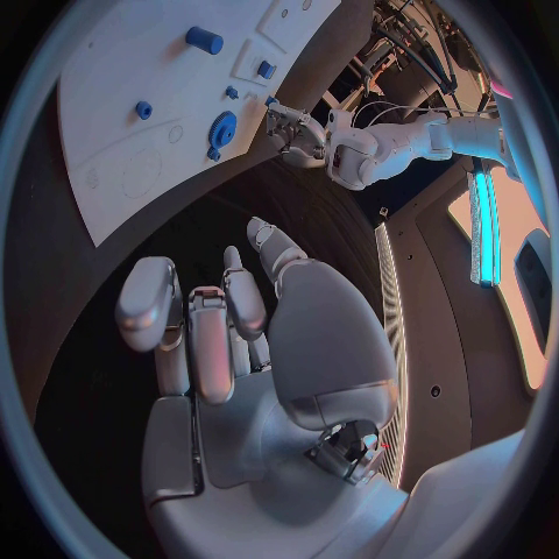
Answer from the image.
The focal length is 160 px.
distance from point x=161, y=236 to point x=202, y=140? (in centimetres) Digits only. 17.9
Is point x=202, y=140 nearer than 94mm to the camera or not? No
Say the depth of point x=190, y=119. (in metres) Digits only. 0.156
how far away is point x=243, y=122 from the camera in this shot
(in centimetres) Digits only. 26.7
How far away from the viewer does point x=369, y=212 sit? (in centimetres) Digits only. 244.2
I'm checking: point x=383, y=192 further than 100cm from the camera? Yes
